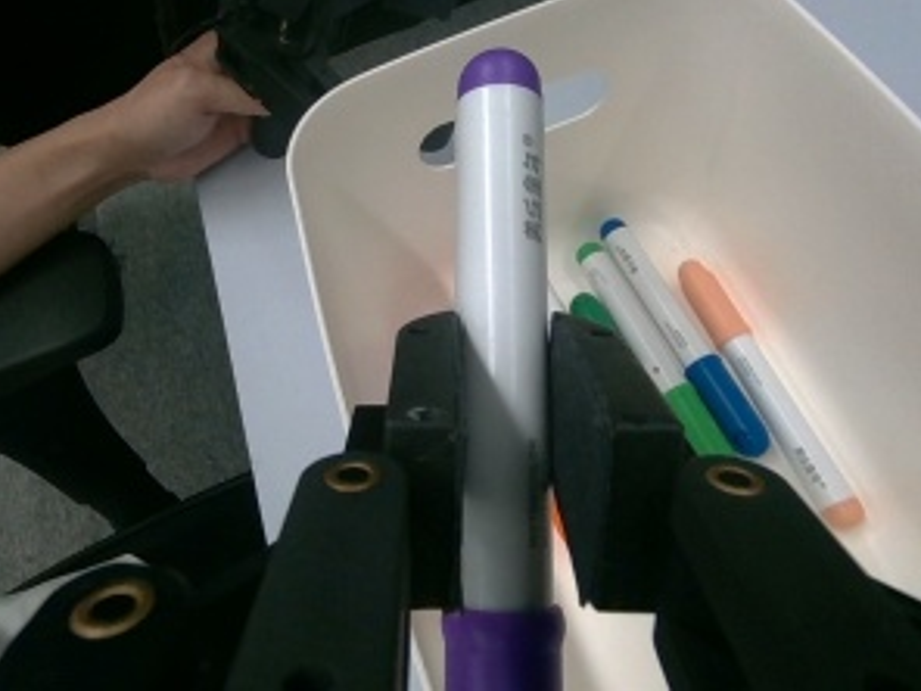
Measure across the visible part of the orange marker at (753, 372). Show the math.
Physical size ~ 12.9 cm
Edges: (685, 266), (850, 523)
Apparent size = sqrt((850 - 685)**2 + (523 - 266)**2) = 305 px
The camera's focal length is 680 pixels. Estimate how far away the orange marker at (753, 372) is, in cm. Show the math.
Depth = focal length * physical size / apparent size = 680 * 12.9 / 305 = 28.8 cm
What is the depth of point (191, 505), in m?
0.523
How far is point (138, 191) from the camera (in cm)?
143.4
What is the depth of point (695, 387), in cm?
30.0
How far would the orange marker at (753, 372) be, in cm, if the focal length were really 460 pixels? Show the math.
Depth = focal length * physical size / apparent size = 460 * 12.9 / 305 = 19.5 cm
